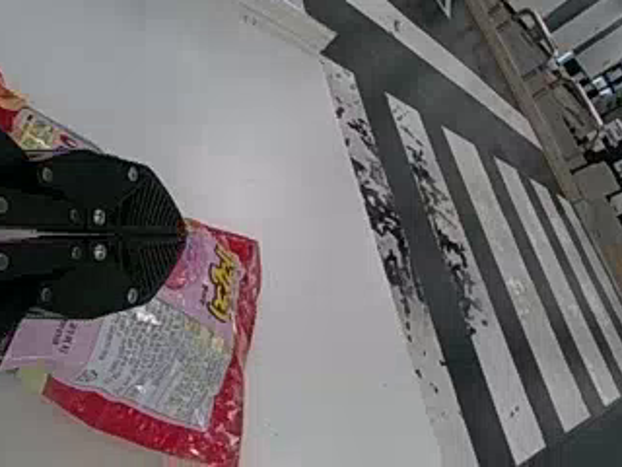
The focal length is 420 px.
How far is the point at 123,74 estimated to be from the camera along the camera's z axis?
0.382 meters

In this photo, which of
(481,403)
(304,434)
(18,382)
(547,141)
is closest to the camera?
(18,382)

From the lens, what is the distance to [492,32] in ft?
21.593

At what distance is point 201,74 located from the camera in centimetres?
45.3

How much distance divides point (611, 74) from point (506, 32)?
745.1 cm

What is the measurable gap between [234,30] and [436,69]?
3819 mm

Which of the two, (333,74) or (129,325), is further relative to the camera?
(333,74)

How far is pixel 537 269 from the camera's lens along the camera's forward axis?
11.153 feet

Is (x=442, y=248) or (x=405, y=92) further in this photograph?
(x=405, y=92)

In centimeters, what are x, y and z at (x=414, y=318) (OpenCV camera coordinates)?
(47.0, 38.3, 190.5)

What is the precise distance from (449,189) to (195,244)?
2.767m

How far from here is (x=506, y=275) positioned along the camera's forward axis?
113.41 inches

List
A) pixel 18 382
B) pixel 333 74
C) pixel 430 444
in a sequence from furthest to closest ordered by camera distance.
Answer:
pixel 333 74
pixel 430 444
pixel 18 382

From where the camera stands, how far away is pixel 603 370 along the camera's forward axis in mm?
3447

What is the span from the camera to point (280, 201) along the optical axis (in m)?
0.452

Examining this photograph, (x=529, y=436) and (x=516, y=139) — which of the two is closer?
(x=529, y=436)

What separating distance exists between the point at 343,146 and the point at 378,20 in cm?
323.7

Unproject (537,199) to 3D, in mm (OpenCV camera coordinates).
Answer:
(2388, -359, 4404)

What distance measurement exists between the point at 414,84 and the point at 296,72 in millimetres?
3004

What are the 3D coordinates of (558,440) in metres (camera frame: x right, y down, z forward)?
(1.401, 1.172, 2.354)

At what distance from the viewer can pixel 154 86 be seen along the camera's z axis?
1.317 feet

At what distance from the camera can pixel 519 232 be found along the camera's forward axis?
3.503 m

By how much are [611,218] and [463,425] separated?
6173mm
